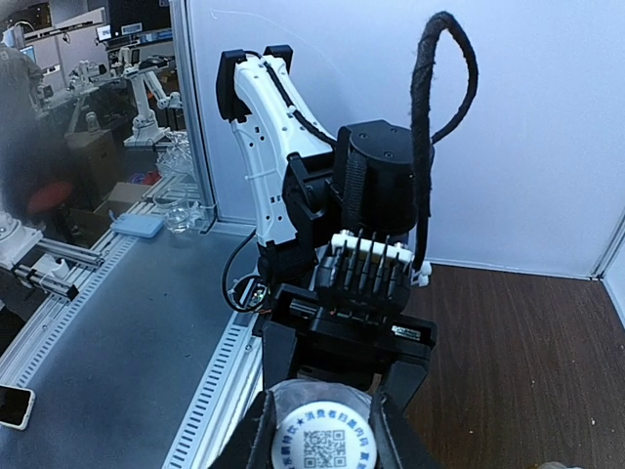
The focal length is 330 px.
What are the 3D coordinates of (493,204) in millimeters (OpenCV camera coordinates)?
(364, -58, 620)

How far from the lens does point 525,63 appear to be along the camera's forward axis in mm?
446

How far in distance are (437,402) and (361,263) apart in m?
0.410

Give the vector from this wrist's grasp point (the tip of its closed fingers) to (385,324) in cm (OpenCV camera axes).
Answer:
(3.3, -0.8, 6.9)

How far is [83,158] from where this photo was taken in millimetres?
2225

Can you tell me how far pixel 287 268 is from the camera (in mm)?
504

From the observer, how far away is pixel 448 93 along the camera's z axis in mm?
514

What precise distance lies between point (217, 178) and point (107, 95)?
318.3cm

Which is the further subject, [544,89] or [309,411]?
[544,89]

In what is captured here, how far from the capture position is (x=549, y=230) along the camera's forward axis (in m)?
0.623

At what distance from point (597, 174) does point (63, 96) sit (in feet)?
12.085

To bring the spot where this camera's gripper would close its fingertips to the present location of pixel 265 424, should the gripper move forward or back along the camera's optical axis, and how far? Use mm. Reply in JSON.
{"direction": "back", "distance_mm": 18}

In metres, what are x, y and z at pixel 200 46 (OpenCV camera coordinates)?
(-0.224, -0.357, 0.539)

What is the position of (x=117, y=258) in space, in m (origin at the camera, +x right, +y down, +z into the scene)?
(-0.474, 0.061, 0.688)

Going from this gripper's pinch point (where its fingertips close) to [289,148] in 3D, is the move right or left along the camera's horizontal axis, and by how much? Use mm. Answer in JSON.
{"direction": "left", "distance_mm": 28}

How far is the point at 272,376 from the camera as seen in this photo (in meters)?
0.161

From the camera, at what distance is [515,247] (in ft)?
2.195

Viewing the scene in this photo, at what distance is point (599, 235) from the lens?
59.9 centimetres

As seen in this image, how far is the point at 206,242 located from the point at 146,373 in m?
0.341

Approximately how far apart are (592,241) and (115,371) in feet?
3.424

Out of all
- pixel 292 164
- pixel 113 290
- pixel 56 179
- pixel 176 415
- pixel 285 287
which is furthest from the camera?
pixel 56 179

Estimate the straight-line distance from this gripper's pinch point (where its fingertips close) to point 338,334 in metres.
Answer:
0.081

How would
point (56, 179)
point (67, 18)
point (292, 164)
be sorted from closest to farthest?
point (292, 164)
point (56, 179)
point (67, 18)

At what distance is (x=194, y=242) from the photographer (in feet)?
2.401

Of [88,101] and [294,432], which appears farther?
[88,101]

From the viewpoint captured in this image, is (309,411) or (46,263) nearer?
(309,411)

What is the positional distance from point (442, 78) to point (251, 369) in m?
0.576
